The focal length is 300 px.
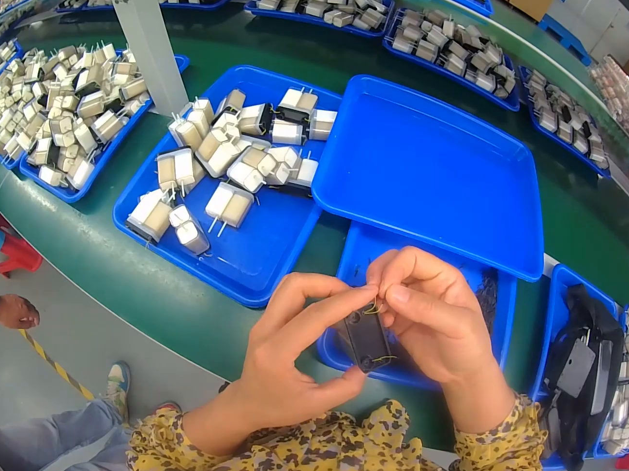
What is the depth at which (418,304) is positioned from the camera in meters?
0.175

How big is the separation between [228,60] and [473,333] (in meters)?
0.744

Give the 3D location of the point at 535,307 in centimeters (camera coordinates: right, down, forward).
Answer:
(34.6, 10.9, 35.9)

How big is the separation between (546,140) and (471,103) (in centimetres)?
24.3

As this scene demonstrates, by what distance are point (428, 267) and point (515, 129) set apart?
625 millimetres

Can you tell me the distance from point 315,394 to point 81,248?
1.231 feet

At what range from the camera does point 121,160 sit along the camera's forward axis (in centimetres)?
39.3

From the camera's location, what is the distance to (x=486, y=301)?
35.1 cm

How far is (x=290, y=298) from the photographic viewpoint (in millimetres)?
191

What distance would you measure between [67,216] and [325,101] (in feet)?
1.430

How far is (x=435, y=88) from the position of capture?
23.09 inches

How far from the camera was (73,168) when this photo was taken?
338mm

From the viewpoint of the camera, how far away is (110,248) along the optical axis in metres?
0.334

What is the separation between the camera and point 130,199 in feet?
1.091

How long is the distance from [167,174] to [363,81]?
0.989 feet

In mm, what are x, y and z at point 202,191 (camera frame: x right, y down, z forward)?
(-142, -56, 358)

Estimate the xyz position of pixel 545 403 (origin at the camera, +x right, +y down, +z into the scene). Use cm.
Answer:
(34.2, 24.2, 28.3)

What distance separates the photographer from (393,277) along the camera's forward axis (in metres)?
0.189
